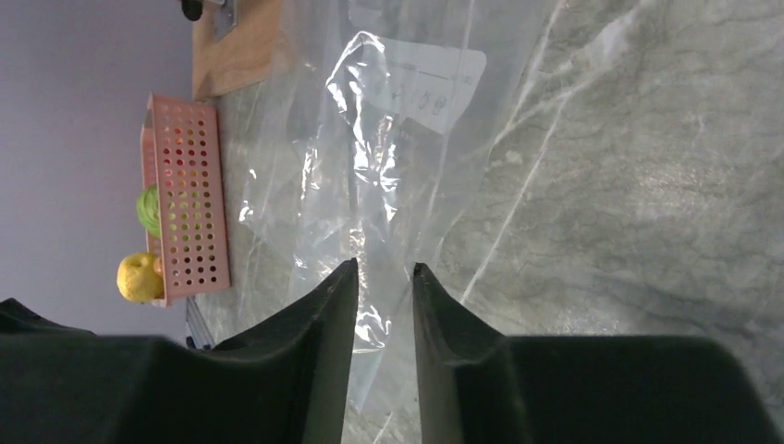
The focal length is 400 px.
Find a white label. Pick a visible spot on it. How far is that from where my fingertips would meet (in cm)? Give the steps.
Where the fingertips would meet: at (383, 270), depth ≈ 14.9 cm
White label: at (420, 78), depth ≈ 22.2 cm
Forward = object depth - fingertip depth = 22.2 - 14.9 = 7.3 cm
Right of the fingertips ≈ 1.7 cm
Down from the fingertips ≈ -9.7 cm
Total distance = √(forward² + right² + down²) = √(7.3² + 1.7² + (-9.7)²) = 12.3 cm
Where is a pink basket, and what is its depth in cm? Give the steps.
Pixel: (180, 148)
Edges: (175, 98), (191, 295)
Size in the image = √((191 - 175)² + (295 - 98)²) = 198 px
Actual size ≈ 26.8 cm
Depth = focal length · actual size / size in the image = 400 · 26.8 / 198 = 54.1 cm
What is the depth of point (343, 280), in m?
0.122
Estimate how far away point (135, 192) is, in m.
0.751
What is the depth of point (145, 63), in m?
0.708
